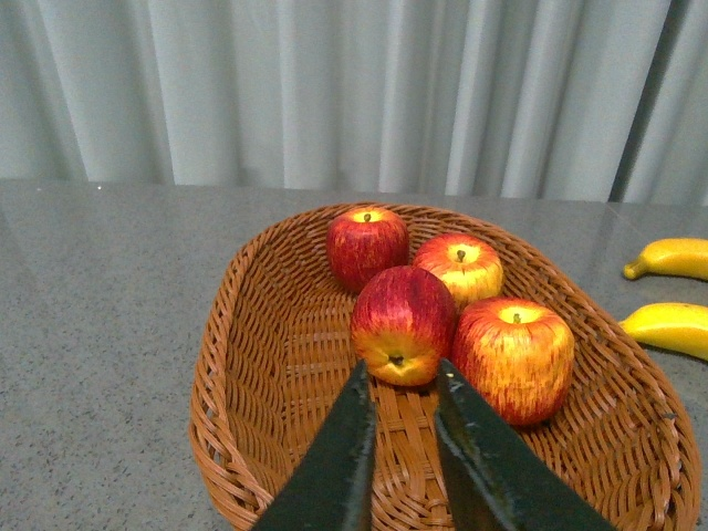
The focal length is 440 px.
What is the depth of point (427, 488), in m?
0.227
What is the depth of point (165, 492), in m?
0.235
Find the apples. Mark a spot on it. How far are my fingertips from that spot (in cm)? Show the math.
Where the fingertips would meet: pixel (392, 364), depth ≈ 10.2 cm
Apples: pixel (403, 321), depth ≈ 25.6 cm
Ahead = object depth - fingertip depth = 25.6 - 10.2 = 15.4 cm
Right of the fingertips ≈ 2.0 cm
Down from the fingertips ≈ 0.7 cm
Total distance = √(ahead² + right² + down²) = √(15.4² + 2.0² + 0.7²) = 15.5 cm
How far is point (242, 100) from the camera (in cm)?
63.4
